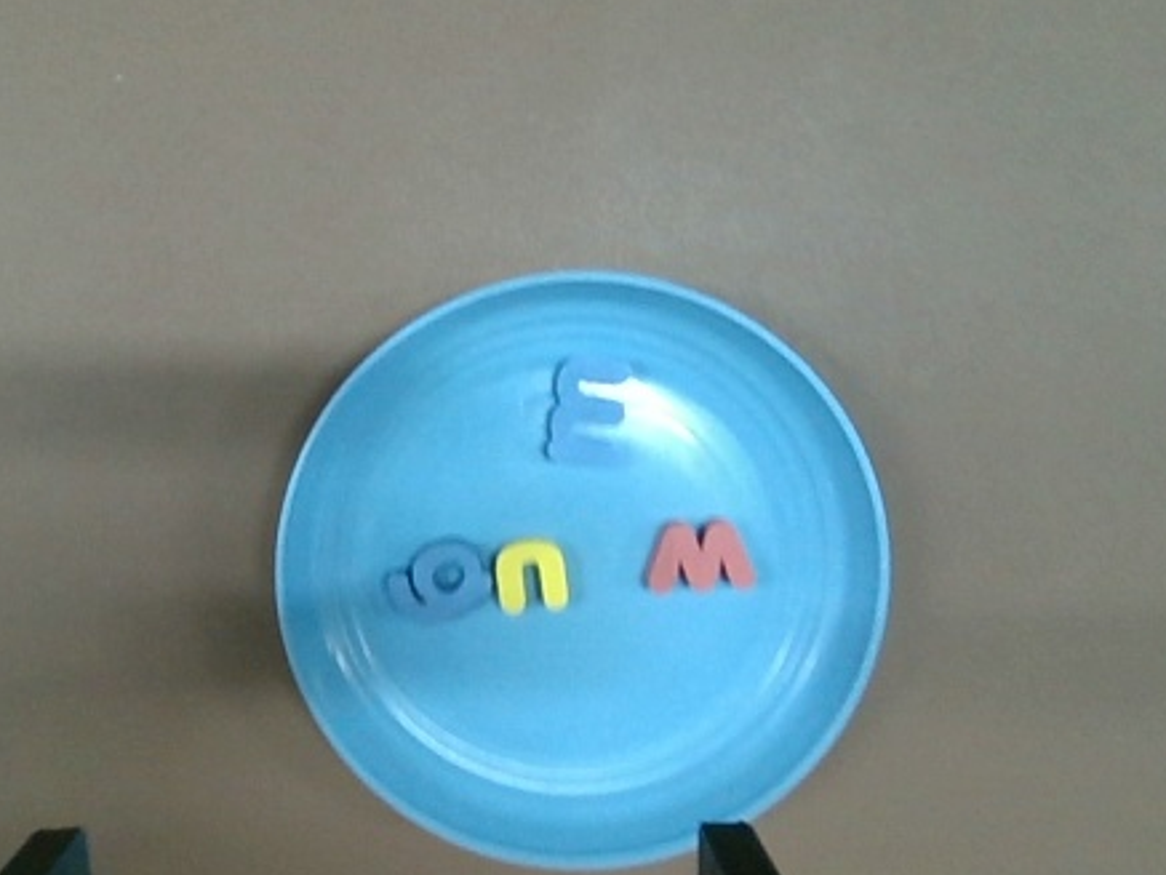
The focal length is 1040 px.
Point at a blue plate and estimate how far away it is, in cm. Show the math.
Location: (585, 558)
Opposite edges: (278, 570), (887, 570)
Apparent span = 887 - 278 = 609 px
Physical span ~ 19.5 cm
Depth = focal length * physical span / apparent span = 1040 * 19.5 / 609 = 33.3 cm
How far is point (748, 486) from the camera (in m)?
0.345
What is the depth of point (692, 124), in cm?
33.6
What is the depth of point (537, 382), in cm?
34.5
